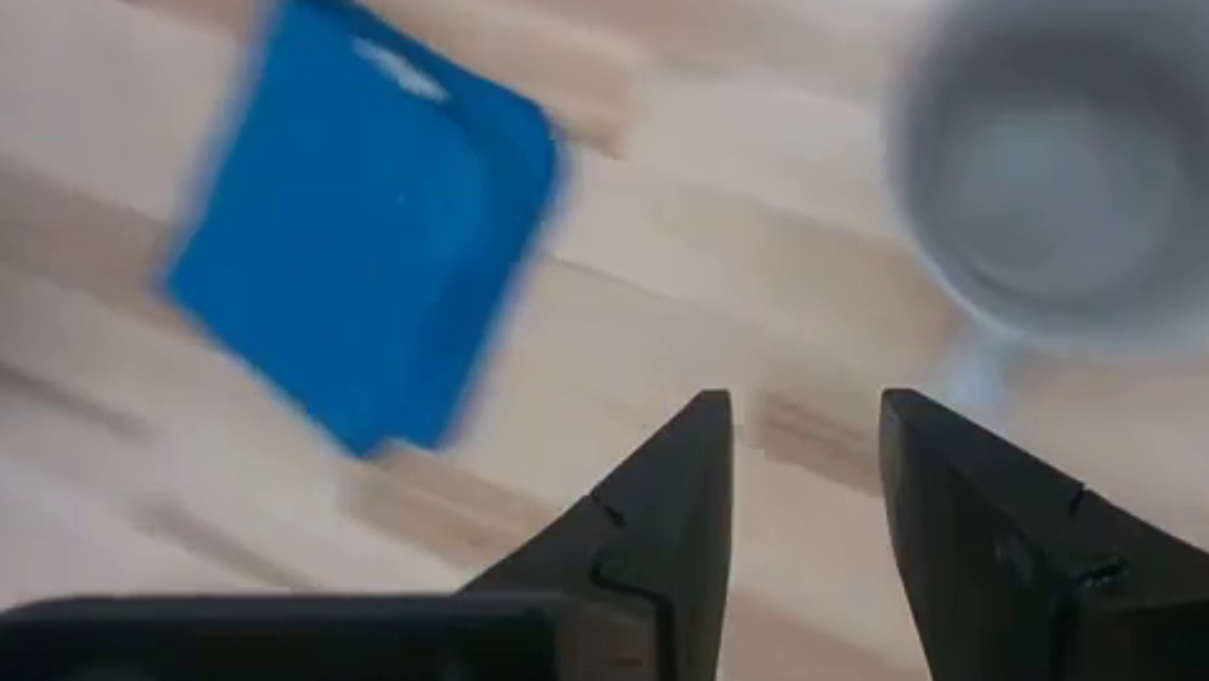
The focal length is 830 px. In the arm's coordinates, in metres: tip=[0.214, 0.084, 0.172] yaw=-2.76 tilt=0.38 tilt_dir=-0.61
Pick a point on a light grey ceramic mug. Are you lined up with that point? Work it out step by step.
Light grey ceramic mug: at (1121, 118)
Spot straight below the gripper: (869, 302)
Offset right in the image ≈ 0.083 m
Offset up in the image ≈ 0.064 m
Image right, in the arm's axes = (cos(yaw), sin(yaw)) = (cos(-2.76), sin(-2.76)) = (-0.928, -0.372)
Image up, in the arm's axes = (-sin(yaw), cos(yaw)) = (0.372, -0.928)
Move = offset right × image right + offset up × image up = 0.083 × (-0.928, -0.372) + 0.064 × (0.372, -0.928) = (-0.053, -0.090) m
Goal = tip + move = (0.214, 0.084) + (-0.053, -0.090) = (0.161, -0.006) m
Length of the move = √((-0.053)² + (-0.090)²) = 0.104 m
Lined up (within 0.02 m)? 0.104 ≥ 0.02, so no
